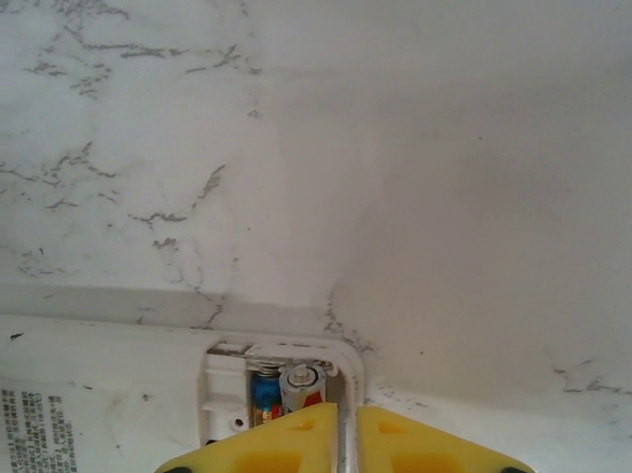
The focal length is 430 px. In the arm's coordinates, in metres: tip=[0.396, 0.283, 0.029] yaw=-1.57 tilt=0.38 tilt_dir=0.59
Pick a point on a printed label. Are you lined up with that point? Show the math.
Printed label: at (37, 426)
Where the gripper would land: (358, 403)
Offset right in the picture ≈ -0.081 m
Offset up in the picture ≈ -0.008 m
Picture right, in the arm's axes = (cos(yaw), sin(yaw)) = (cos(-1.57), sin(-1.57)) = (0.001, -1.000)
Picture up, in the arm's axes = (-sin(yaw), cos(yaw)) = (1.000, 0.001)
Move = offset right × picture right + offset up × picture up = -0.081 × (0.001, -1.000) + (-0.008) × (1.000, 0.001) = (-0.008, 0.081) m
Goal = tip + move = (0.396, 0.283) + (-0.008, 0.081) = (0.388, 0.364) m
Length of the move = √((-0.008)² + 0.081²) = 0.081 m
Lined up (within 0.02 m)? 0.081 ≥ 0.02, so no
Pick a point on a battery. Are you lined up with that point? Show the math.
Battery: at (303, 381)
Where the gripper would land: (358, 403)
Offset right in the picture ≈ -0.011 m
Offset up in the picture ≈ 0.008 m
Picture right, in the arm's axes = (cos(yaw), sin(yaw)) = (cos(-1.57), sin(-1.57)) = (0.001, -1.000)
Picture up, in the arm's axes = (-sin(yaw), cos(yaw)) = (1.000, 0.001)
Move = offset right × picture right + offset up × picture up = -0.011 × (0.001, -1.000) + 0.008 × (1.000, 0.001) = (0.008, 0.011) m
Goal = tip + move = (0.396, 0.283) + (0.008, 0.011) = (0.404, 0.294) m
Length of the move = √(0.008² + 0.011²) = 0.014 m
Lined up (within 0.02 m)? 0.014 < 0.02, so yes
